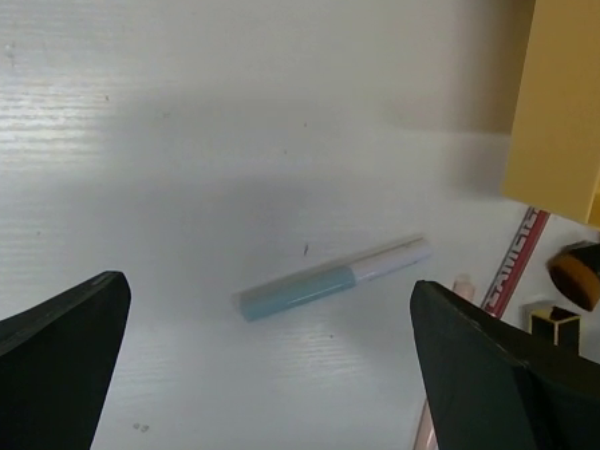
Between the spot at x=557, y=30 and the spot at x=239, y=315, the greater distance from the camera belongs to the spot at x=239, y=315.
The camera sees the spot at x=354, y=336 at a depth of 0.336 meters.
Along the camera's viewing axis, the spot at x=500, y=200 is 0.355 meters out.
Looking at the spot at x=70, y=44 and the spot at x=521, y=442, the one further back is the spot at x=70, y=44.
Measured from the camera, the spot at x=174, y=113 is 0.279 meters away.
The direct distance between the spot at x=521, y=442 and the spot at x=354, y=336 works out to 0.259 meters.
